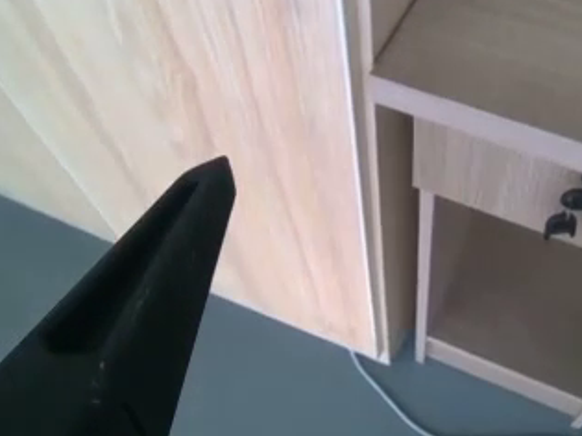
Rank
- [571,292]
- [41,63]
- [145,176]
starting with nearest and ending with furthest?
1. [41,63]
2. [145,176]
3. [571,292]

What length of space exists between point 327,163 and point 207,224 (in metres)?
0.406

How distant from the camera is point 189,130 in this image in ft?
1.940

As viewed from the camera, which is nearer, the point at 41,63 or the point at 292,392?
the point at 41,63

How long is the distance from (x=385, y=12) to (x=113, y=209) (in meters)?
0.588

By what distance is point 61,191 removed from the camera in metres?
0.933

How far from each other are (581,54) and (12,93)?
0.586m

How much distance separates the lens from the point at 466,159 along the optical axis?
46.2 centimetres

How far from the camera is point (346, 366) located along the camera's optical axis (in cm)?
101.8

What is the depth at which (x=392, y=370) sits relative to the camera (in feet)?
3.289

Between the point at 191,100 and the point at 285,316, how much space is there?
48.1 cm

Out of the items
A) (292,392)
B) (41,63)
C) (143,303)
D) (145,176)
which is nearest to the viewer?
(143,303)

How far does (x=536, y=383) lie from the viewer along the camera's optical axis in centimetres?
83.3

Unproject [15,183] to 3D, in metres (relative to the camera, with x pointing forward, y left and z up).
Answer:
(1.006, 0.401, 0.052)

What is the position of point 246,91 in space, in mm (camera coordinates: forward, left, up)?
(491, 33, 99)

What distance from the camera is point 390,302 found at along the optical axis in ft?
2.550

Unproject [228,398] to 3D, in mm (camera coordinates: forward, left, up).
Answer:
(1021, 94, -287)

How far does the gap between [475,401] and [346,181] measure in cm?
59.4

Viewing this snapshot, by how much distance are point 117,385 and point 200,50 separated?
0.418 metres

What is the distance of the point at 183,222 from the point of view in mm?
111

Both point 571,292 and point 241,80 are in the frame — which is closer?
point 241,80

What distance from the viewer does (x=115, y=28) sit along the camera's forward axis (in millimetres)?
508

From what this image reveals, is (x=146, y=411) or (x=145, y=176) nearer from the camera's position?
(x=146, y=411)
